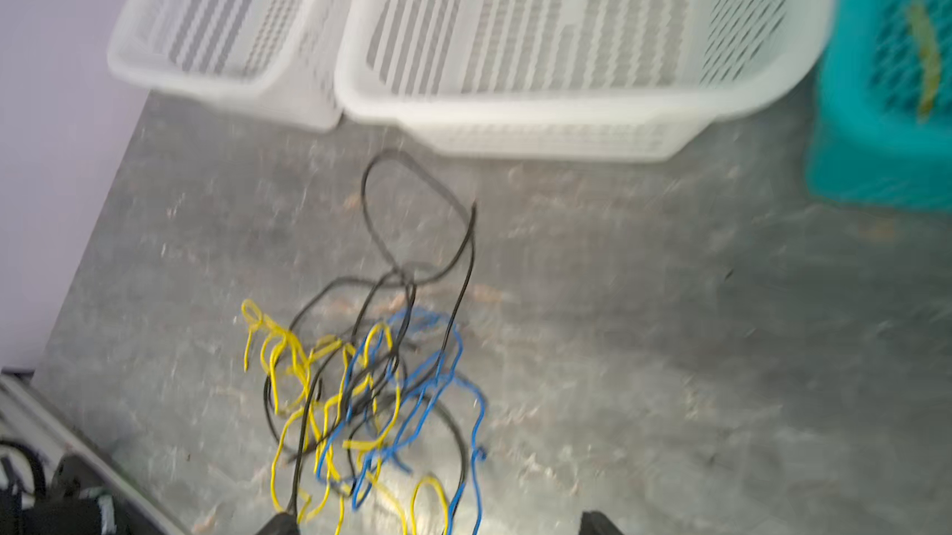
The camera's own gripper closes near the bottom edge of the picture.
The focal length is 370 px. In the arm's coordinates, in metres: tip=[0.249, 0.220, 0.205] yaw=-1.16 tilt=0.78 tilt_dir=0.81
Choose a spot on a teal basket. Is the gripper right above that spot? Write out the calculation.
Teal basket: pixel (862, 137)
Spot straight below the gripper: (529, 458)
Error right in the image ≈ 0.151 m
Error up in the image ≈ 0.127 m
Image right, in the arm's axes = (cos(yaw), sin(yaw)) = (cos(-1.16), sin(-1.16)) = (0.399, -0.917)
Image up, in the arm's axes = (-sin(yaw), cos(yaw)) = (0.917, 0.399)
Move = error right * image right + error up * image up = 0.151 * (0.399, -0.917) + 0.127 * (0.917, 0.399) = (0.177, -0.088) m
Goal = tip + move = (0.249, 0.220) + (0.177, -0.088) = (0.426, 0.132) m
Length of the move = sqrt(0.177^2 + (-0.088)^2) = 0.198 m
Lined up (within 0.02 m)? 0.198 >= 0.02, so no
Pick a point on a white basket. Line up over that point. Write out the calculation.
White basket: pixel (581, 79)
Spot straight below the gripper: (529, 458)
Error right in the image ≈ 0.060 m
Error up in the image ≈ 0.273 m
Image right, in the arm's axes = (cos(yaw), sin(yaw)) = (cos(-1.16), sin(-1.16)) = (0.399, -0.917)
Image up, in the arm's axes = (-sin(yaw), cos(yaw)) = (0.917, 0.399)
Move = error right * image right + error up * image up = 0.060 * (0.399, -0.917) + 0.273 * (0.917, 0.399) = (0.274, 0.054) m
Goal = tip + move = (0.249, 0.220) + (0.274, 0.054) = (0.523, 0.274) m
Length of the move = sqrt(0.274^2 + 0.054^2) = 0.279 m
Lined up before the move (within 0.02 m)? 0.279 >= 0.02, so no
